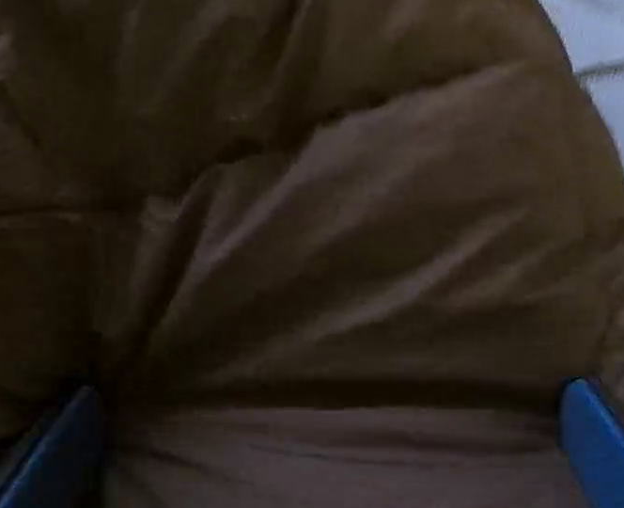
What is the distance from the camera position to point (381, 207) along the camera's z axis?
0.109 meters

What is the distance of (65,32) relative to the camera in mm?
107

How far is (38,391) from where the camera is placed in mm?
103

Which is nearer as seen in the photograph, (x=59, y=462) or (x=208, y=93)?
(x=59, y=462)

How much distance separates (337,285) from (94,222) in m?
0.051

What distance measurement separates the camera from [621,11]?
0.245 m

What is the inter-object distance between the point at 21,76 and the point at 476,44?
0.323 feet

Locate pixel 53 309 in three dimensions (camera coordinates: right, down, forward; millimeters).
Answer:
(-51, 11, 106)

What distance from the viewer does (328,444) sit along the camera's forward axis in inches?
4.31

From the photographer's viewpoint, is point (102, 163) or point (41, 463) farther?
point (102, 163)

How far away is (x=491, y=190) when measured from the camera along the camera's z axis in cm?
11.0

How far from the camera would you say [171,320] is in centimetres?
10.9

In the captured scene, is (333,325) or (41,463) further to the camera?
(333,325)

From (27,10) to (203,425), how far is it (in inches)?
3.72

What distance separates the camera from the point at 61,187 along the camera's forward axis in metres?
0.108

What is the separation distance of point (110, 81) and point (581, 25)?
22.4cm

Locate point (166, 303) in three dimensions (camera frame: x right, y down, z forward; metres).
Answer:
(-0.029, 0.010, 0.112)
